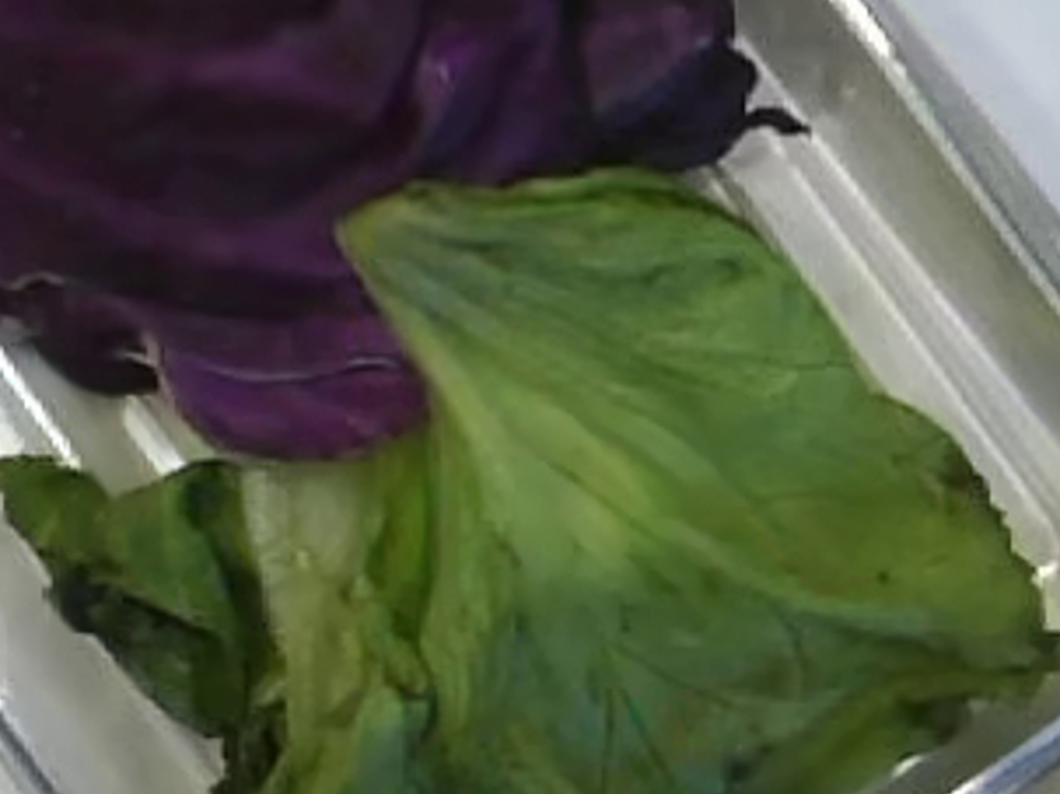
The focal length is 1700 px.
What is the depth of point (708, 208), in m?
0.220
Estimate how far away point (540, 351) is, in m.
0.212
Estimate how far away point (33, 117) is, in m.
0.212
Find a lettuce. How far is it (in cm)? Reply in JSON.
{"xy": [512, 662], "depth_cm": 21.0}
